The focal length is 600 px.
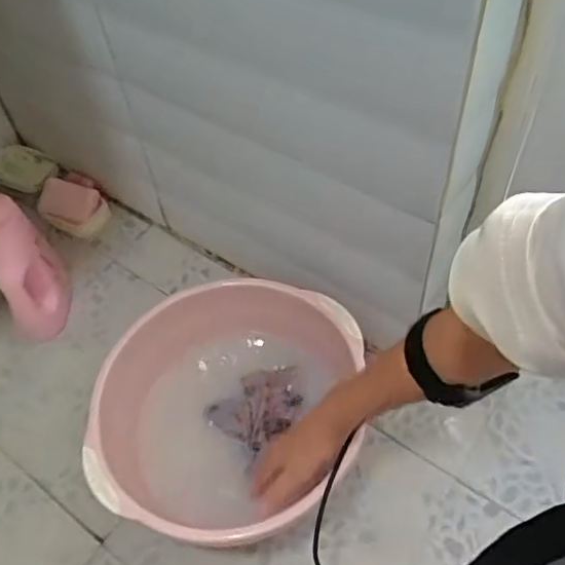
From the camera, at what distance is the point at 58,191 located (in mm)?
1010

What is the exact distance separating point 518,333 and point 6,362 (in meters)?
0.78

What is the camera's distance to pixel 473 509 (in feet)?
2.33

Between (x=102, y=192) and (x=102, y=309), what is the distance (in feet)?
0.80

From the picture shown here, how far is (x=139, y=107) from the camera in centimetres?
78.3

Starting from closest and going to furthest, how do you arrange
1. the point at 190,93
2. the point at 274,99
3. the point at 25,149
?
the point at 274,99 < the point at 190,93 < the point at 25,149

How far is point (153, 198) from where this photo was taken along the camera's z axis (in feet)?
3.14

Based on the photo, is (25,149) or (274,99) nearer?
(274,99)

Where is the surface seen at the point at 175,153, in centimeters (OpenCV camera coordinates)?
(-14.7, -17.7, 82.0)

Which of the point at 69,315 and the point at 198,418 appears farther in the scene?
the point at 69,315

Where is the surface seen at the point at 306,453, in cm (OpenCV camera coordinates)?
(2.4, 16.7, 60.5)

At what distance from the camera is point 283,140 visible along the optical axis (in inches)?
24.85

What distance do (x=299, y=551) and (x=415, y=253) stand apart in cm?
35.8

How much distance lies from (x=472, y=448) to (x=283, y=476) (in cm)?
27.2

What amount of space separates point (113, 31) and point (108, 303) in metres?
0.40

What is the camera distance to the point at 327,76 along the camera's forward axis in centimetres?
55.5

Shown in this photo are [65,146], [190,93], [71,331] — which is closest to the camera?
[190,93]

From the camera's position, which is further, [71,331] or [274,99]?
[71,331]

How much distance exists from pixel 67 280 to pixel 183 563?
442mm

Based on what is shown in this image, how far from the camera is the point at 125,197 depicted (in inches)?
40.16

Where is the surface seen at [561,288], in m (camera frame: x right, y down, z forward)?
(0.121, 0.002, 0.261)

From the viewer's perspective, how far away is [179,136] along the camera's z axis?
0.78m

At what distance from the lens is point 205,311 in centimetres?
79.8
